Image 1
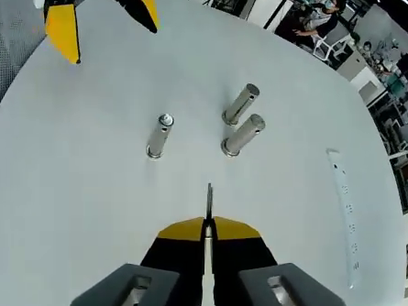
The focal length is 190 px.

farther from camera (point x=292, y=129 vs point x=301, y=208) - point x=292, y=129
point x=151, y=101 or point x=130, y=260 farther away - point x=151, y=101
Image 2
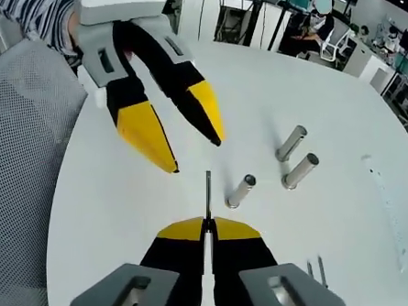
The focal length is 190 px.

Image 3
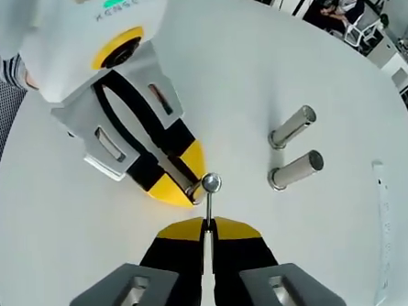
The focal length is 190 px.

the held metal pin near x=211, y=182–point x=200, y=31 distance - 10.3 inches
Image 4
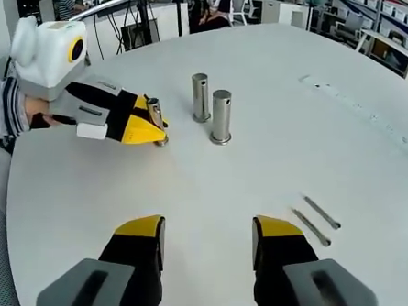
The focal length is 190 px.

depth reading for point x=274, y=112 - 10.8 inches
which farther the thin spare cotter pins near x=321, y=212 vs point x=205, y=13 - point x=205, y=13
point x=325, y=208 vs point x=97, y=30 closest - point x=325, y=208
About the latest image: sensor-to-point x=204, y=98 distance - 9.4 inches
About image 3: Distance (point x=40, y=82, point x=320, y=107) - 13.5 inches
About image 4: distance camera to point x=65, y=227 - 6.2 inches
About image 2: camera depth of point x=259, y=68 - 18.1 inches
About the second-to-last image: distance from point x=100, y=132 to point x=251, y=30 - 13.1 inches
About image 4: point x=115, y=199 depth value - 7.3 inches
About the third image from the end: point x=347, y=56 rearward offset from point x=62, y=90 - 89.3 inches
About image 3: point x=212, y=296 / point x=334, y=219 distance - 7.0 inches
